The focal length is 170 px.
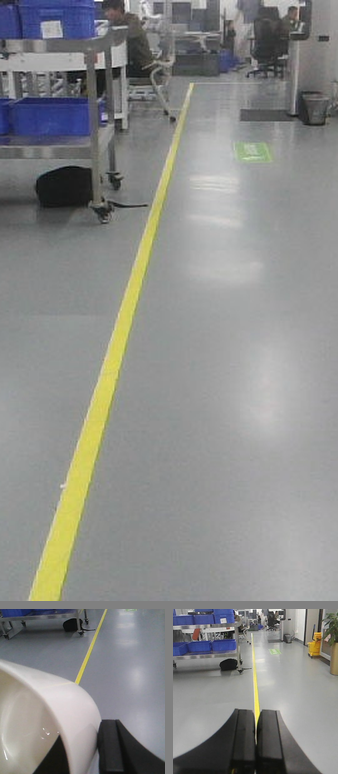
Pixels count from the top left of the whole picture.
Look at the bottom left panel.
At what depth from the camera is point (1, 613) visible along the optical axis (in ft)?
10.292

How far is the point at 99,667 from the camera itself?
2015 millimetres

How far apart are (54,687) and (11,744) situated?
3.89 inches

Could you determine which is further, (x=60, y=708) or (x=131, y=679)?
(x=131, y=679)

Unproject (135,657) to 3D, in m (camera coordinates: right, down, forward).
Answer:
(0.670, -0.435, 2.104)

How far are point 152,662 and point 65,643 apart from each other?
1400 mm

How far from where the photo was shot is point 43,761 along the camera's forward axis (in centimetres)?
7.8

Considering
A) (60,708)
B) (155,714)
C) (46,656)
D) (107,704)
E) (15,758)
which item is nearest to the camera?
(60,708)

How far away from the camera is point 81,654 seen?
2.331 m

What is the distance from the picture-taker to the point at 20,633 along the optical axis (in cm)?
332.2

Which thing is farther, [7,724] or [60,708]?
[7,724]

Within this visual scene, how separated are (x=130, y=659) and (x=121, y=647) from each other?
35.8cm

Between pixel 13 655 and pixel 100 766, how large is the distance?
2746 millimetres

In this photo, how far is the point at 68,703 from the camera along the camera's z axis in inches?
3.94

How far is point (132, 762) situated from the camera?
0.070 meters

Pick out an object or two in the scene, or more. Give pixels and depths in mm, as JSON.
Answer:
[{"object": "white bin", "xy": [33, 722], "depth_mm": 169}, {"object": "grey floor", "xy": [146, 677], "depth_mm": 1745}]

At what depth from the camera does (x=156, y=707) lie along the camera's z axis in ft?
4.624

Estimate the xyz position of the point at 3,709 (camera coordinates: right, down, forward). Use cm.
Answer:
(-7.6, 1.8, 17.0)
